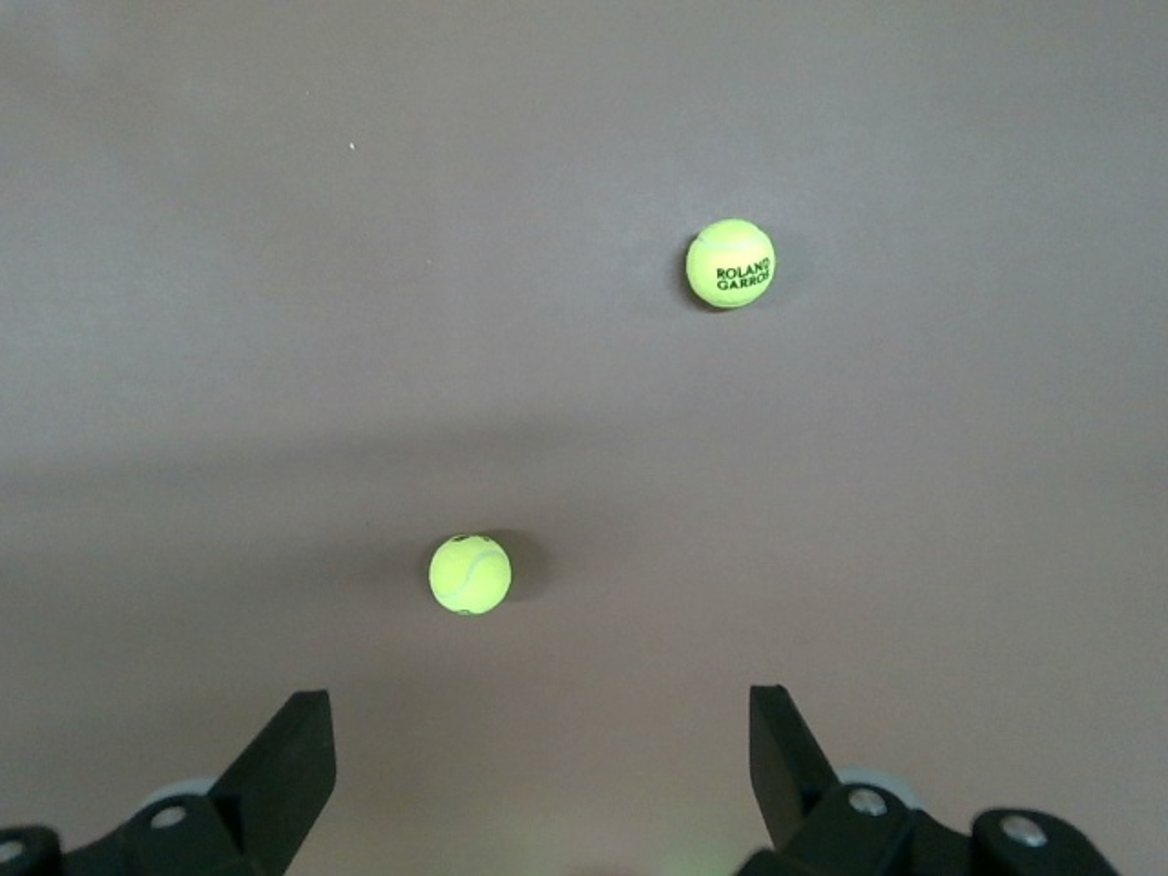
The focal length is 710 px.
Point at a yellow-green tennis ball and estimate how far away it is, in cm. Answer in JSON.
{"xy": [732, 263], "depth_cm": 53.3}
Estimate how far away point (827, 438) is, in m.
0.614
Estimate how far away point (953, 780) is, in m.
0.669
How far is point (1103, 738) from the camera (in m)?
0.659
